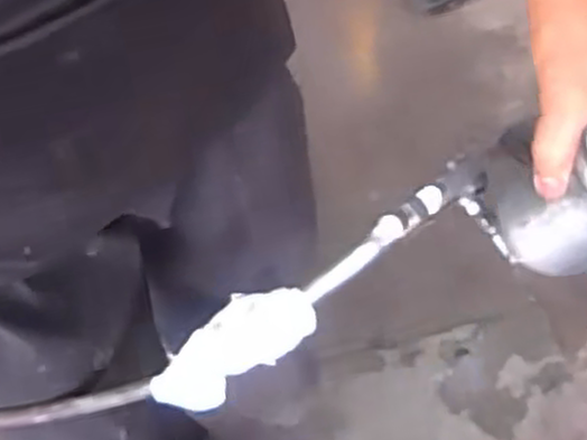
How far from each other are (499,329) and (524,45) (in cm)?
54.5

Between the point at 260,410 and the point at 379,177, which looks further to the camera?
the point at 379,177

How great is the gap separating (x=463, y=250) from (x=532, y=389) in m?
0.22

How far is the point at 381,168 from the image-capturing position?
1.39m

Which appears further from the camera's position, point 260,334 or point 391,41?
point 391,41

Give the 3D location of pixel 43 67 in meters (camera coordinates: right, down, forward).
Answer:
(-0.096, -0.058, 0.322)

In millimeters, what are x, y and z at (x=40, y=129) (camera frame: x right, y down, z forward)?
(-109, -39, 362)

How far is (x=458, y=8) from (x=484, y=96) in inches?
6.75

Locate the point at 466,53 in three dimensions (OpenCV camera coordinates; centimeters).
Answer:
(29.8, -28.8, 146.4)

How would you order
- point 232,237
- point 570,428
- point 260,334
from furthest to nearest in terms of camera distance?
point 570,428 → point 232,237 → point 260,334

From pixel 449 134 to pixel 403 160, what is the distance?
0.302ft

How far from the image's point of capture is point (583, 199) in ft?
1.59

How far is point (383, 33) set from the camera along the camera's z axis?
4.806 feet

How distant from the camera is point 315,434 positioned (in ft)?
3.99

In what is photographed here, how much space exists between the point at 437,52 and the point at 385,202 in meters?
0.29

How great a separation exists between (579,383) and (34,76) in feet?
3.54

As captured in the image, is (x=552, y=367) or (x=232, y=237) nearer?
(x=232, y=237)

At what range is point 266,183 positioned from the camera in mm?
650

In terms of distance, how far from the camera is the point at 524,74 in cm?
149.4

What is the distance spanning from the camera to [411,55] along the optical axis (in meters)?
1.46

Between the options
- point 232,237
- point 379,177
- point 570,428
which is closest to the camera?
point 232,237

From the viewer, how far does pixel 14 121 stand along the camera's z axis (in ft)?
1.13

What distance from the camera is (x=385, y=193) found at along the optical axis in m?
1.38
